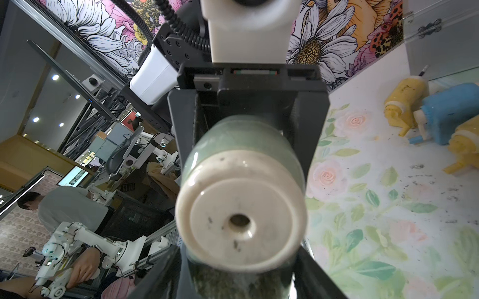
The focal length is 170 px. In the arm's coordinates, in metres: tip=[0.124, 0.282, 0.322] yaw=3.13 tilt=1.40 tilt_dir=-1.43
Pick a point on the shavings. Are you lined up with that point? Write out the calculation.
Shavings: pixel (418, 167)
Where the gripper would land if it went straight down: below the image
Gap right in the image ~ 0.190 m
Gap up in the image ~ 0.197 m
Image right, in the arm's axes = (cos(yaw), sin(yaw)) = (cos(3.13), sin(3.13)) = (-1.000, 0.012)
Image up, in the arm's axes = (-sin(yaw), cos(yaw)) = (-0.012, -1.000)
Move = gap right * image right + gap up * image up = 0.190 * (-1.000, 0.012) + 0.197 * (-0.012, -1.000) = (-0.192, -0.195) m
Goal = tip + move = (0.124, 0.282) + (-0.192, -0.195) = (-0.068, 0.087) m
Distance to move = sqrt((-0.192)**2 + (-0.195)**2) = 0.274 m
Lined up (within 0.02 m)? 0.274 >= 0.02, so no
